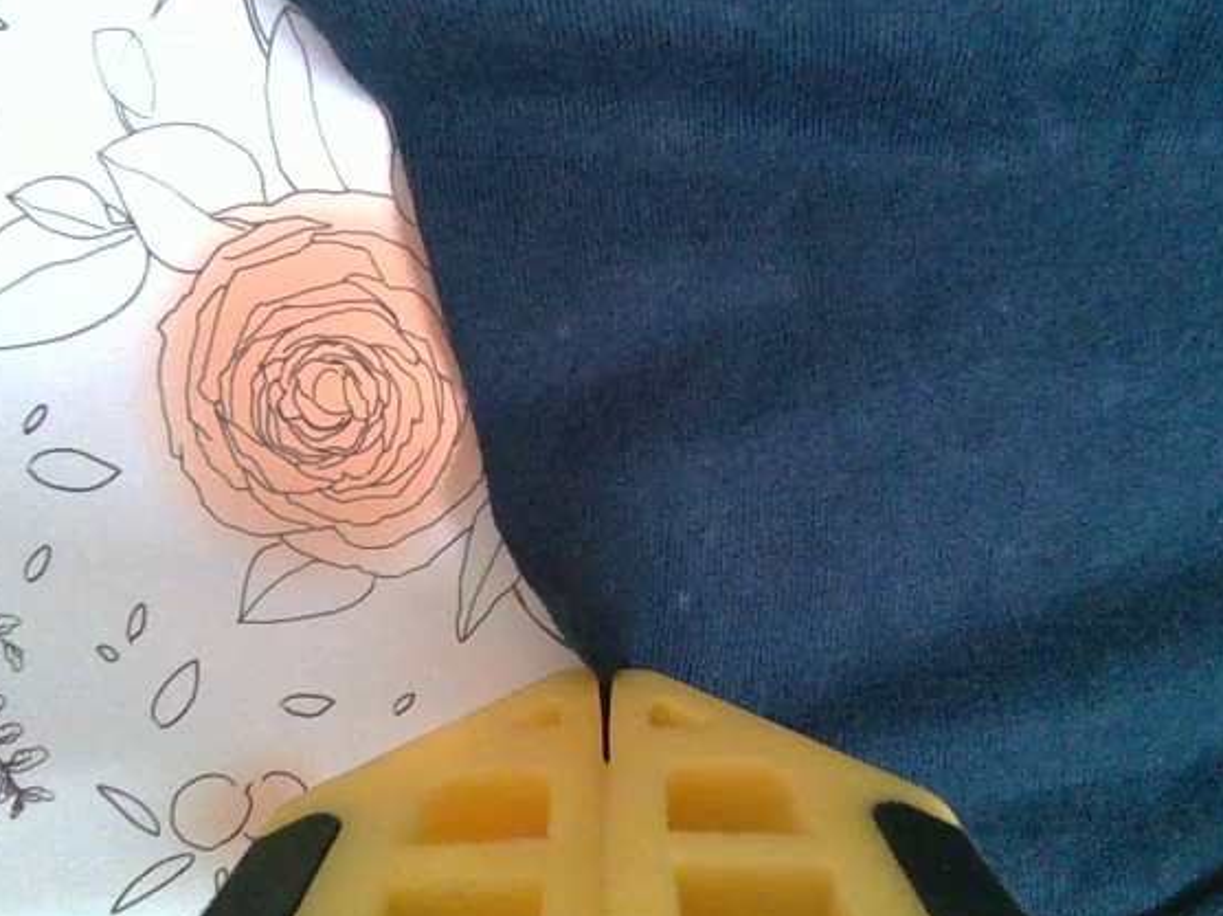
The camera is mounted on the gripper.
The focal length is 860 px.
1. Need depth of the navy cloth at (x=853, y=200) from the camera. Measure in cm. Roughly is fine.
9
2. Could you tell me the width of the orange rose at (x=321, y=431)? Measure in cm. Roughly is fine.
3
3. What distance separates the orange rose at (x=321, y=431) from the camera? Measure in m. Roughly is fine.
0.09
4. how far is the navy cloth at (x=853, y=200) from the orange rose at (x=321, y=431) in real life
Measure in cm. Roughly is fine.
6
